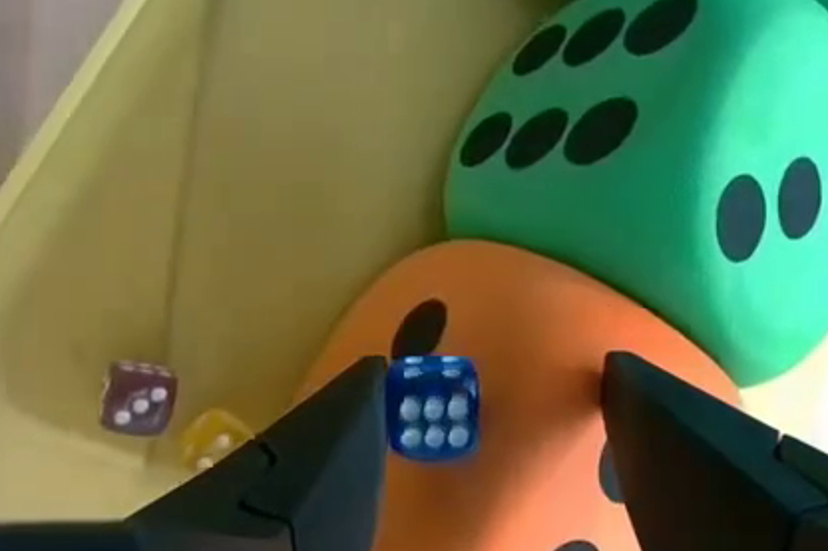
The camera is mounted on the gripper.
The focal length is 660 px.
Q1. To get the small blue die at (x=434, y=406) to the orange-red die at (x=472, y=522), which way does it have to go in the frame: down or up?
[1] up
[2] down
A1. 2

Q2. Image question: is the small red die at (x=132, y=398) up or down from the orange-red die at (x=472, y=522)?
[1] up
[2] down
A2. 1

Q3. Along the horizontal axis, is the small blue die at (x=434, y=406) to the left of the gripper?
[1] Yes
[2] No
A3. 1

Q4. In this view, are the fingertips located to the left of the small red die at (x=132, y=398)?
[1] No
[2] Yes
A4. 1

